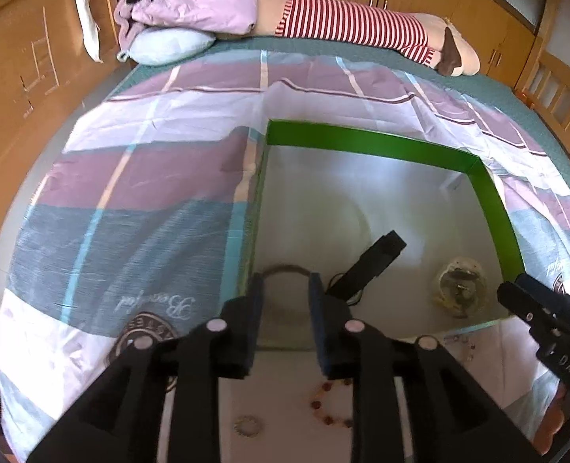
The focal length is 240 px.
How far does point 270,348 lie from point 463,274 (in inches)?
7.97

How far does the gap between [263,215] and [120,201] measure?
18.7 centimetres

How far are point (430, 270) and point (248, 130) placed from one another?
280 mm

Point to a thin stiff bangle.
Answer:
(285, 270)

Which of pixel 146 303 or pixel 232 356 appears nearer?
pixel 232 356

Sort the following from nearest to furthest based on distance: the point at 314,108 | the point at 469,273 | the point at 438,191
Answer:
the point at 469,273
the point at 438,191
the point at 314,108

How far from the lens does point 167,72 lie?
1.373ft

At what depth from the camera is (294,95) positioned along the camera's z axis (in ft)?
1.231

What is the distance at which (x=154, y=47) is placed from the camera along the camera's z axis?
0.409 meters

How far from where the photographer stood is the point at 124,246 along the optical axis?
22.6cm

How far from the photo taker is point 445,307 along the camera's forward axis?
0.195m

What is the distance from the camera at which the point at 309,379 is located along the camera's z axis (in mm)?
178

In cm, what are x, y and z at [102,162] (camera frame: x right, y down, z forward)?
(-28.5, -10.3, 28.8)

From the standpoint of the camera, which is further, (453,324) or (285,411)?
(453,324)

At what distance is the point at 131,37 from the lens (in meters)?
0.400

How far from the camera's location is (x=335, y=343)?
74 mm

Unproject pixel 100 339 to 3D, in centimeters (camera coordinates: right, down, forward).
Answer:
(-18.1, 11.1, 17.1)

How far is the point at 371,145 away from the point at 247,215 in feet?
0.507
